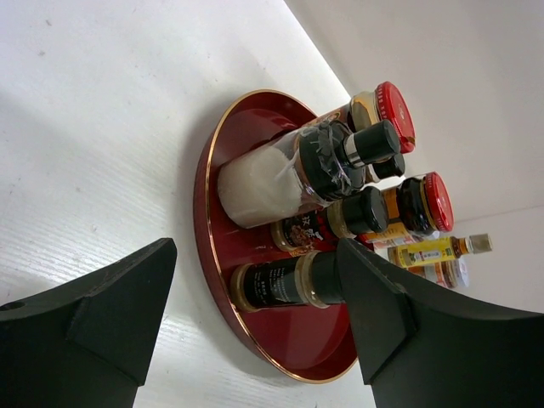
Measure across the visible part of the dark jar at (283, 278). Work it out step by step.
Actual size ≈ 3.3 cm
Edges: (280, 260), (288, 305)
Size in the image = √((288 - 280)² + (305 - 260)²) = 46 px
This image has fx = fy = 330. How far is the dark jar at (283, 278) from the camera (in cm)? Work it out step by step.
Distance from the camera = focal length × actual size / size in the image = 330 × 3.3 / 46 = 23.7 cm
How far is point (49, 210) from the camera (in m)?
0.183
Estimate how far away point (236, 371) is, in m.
0.256
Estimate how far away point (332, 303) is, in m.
0.216
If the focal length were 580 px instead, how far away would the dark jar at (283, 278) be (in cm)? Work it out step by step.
Distance from the camera = focal length × actual size / size in the image = 580 × 3.3 / 46 = 41.6 cm
